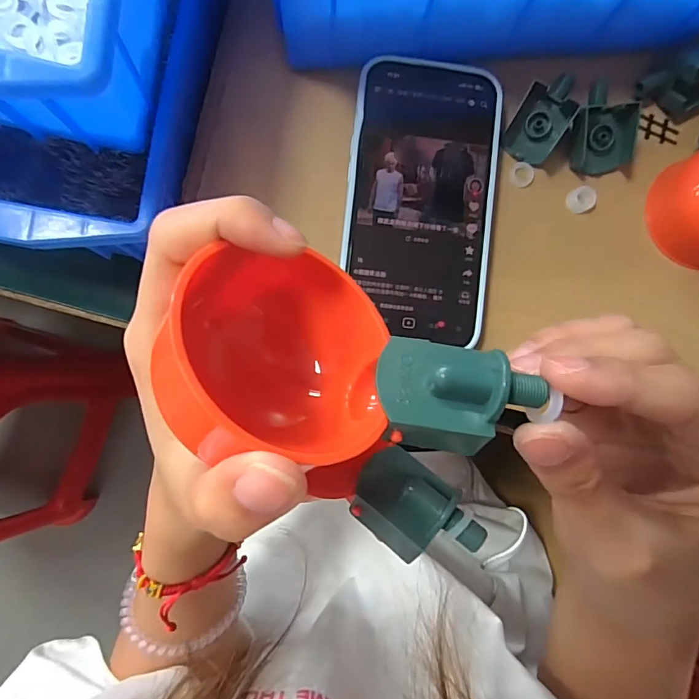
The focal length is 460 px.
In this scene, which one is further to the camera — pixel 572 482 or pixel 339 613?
pixel 339 613

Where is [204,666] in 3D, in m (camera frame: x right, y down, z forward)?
(-0.073, 0.160, 0.230)

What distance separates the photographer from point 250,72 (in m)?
0.243

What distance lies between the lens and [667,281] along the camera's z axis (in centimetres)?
25.3

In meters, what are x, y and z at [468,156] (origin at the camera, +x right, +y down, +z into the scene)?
(0.062, -0.100, 0.236)

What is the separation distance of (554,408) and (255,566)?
307 millimetres

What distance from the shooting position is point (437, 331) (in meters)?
0.232

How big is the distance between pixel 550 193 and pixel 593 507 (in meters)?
0.183

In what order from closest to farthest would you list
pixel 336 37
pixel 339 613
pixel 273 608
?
pixel 336 37
pixel 339 613
pixel 273 608

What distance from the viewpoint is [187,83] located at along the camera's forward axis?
0.226 m

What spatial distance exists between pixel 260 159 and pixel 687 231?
22.7 cm

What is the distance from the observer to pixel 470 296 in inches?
9.22

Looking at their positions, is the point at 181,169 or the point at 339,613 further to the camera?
the point at 339,613

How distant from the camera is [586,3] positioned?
0.212 m

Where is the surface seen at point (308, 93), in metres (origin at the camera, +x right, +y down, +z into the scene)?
(-0.022, -0.137, 0.243)

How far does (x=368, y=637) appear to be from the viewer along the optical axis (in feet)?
0.943

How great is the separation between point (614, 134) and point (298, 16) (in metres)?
0.170

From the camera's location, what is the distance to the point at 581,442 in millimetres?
122

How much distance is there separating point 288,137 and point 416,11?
8.3cm

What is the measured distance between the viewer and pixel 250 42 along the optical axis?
24.5cm

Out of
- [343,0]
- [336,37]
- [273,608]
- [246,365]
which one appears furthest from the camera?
[273,608]

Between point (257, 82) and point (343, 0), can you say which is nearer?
point (343, 0)

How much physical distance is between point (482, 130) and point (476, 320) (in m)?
0.099
